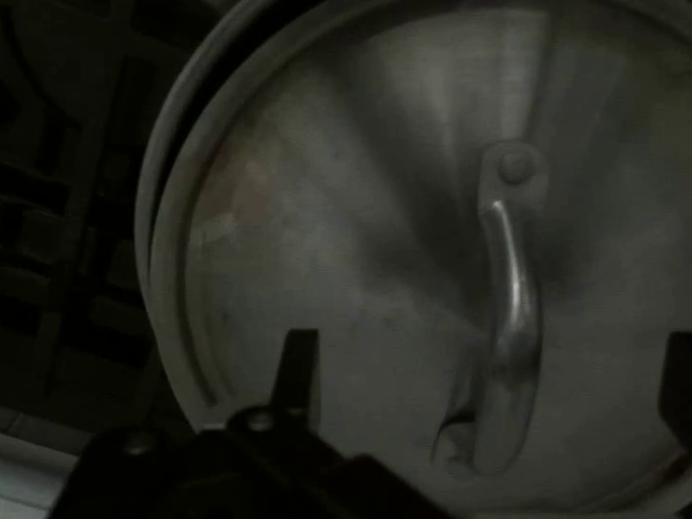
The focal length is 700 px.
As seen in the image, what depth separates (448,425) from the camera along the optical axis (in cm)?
21.4

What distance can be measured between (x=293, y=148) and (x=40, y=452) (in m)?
0.32

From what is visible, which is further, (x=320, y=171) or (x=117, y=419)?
(x=117, y=419)

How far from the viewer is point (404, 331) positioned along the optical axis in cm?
20.9

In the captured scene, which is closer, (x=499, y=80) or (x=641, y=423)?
(x=499, y=80)

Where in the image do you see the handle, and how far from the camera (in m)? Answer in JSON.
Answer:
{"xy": [513, 333], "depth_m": 0.182}

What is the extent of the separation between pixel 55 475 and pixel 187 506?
345mm

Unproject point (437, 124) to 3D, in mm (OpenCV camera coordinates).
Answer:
(24, -36, 187)

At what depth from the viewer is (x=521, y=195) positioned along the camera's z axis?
191 mm

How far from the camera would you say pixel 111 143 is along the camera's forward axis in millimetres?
302

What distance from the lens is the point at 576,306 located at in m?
0.20

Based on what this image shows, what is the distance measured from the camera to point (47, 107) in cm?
31.4

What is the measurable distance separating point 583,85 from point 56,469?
0.37m

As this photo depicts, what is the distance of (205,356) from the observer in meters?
0.22

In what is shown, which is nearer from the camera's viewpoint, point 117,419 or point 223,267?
point 223,267

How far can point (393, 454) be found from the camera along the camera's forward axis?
225mm

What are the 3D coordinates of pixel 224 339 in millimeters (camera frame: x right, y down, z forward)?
(-37, 25, 217)

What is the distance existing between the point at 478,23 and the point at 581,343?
98 mm
